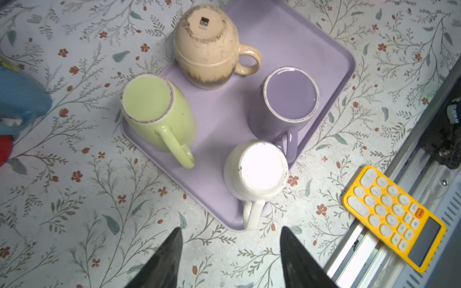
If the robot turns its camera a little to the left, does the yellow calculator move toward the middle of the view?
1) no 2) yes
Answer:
1) no
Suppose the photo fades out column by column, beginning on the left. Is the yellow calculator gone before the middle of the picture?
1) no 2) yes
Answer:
1) no
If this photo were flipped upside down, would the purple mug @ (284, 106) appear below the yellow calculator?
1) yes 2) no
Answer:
1) yes
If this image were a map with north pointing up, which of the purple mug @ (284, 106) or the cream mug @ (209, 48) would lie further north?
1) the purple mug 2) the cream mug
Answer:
2) the cream mug
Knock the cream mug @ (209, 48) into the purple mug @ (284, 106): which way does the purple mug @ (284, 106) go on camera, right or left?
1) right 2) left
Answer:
1) right
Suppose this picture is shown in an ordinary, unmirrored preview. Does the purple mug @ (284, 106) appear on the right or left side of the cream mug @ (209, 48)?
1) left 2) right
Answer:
2) right
